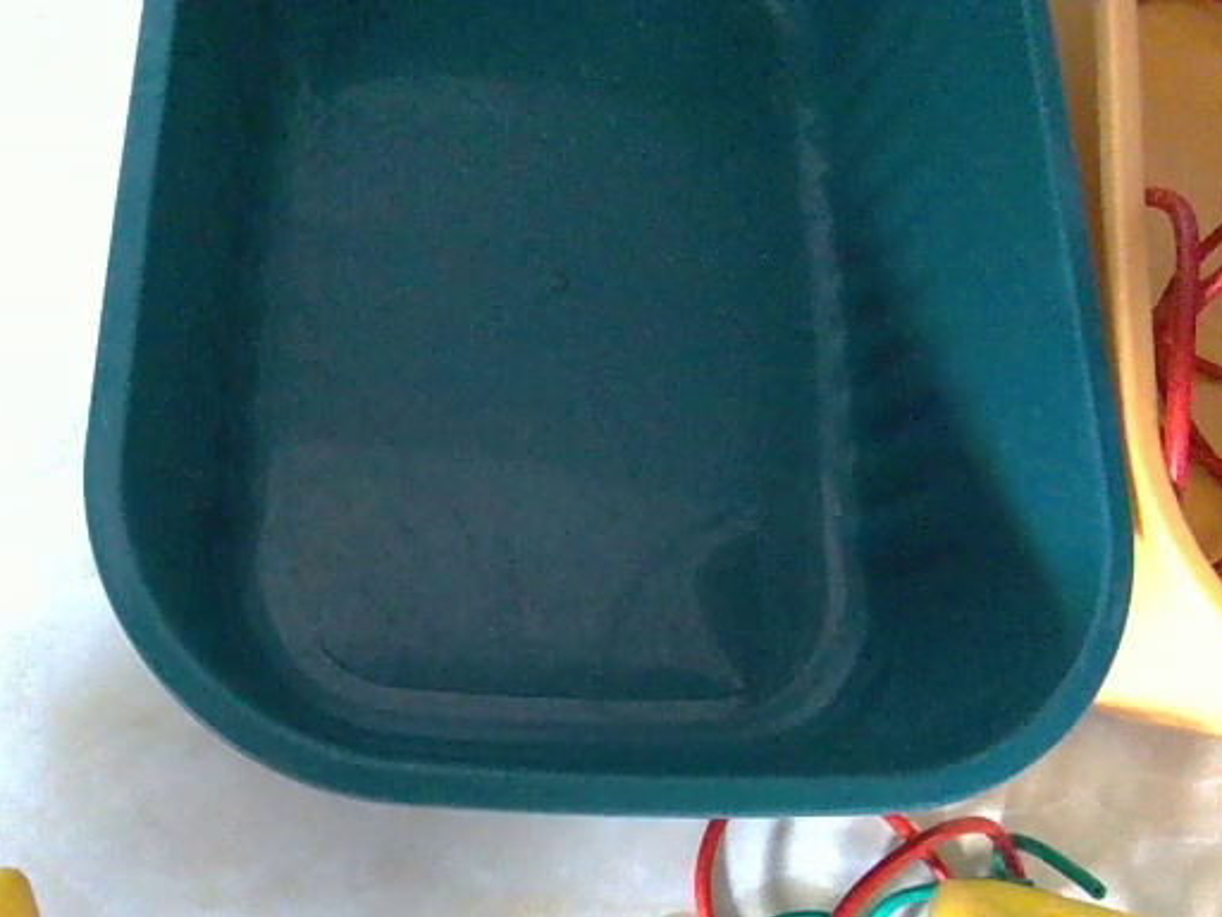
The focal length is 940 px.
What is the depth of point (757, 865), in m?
0.20
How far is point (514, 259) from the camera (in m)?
0.22
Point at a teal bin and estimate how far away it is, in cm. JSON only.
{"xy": [602, 407], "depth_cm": 21.5}
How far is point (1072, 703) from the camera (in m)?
0.14
